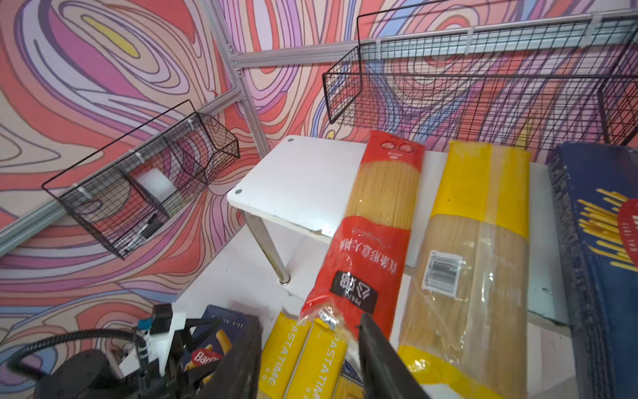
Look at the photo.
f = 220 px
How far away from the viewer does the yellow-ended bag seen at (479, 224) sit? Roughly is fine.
21 cm.
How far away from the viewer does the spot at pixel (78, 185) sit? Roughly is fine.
47 cm.
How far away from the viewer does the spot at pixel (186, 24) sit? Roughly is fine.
59 cm.
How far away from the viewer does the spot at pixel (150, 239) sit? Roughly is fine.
65 cm.
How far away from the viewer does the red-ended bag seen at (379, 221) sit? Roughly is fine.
24 cm.
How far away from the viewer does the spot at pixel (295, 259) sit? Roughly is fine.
61 cm.
